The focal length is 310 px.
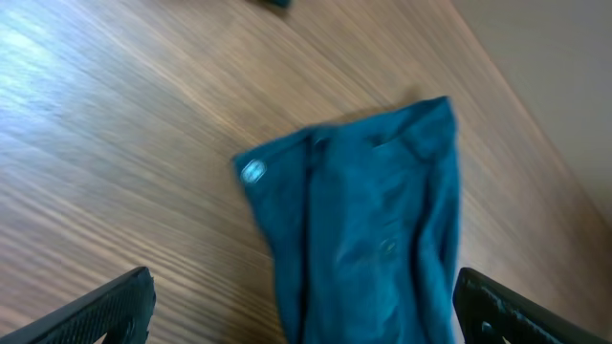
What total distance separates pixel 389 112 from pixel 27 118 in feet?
1.20

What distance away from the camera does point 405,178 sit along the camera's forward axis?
1.324 ft

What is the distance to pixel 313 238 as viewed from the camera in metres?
0.33

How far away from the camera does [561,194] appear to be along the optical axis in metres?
0.66

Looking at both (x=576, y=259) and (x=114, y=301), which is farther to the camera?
(x=576, y=259)

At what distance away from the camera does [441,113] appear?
1.405ft

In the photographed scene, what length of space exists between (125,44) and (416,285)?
414 mm

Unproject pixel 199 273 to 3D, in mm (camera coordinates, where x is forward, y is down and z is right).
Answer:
(286, 94, -99)

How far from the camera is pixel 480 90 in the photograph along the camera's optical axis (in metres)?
0.52

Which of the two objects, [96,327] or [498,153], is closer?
[96,327]

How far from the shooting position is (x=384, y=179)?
1.257ft

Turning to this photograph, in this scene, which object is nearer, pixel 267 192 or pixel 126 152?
pixel 126 152

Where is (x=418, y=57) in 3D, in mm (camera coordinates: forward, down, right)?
(440, -164, 160)

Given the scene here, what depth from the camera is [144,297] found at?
0.296ft

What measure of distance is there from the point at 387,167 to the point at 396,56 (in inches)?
6.11

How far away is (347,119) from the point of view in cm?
37.6

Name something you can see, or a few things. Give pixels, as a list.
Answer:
- shorts [373, 220]

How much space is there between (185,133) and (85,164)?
82 mm
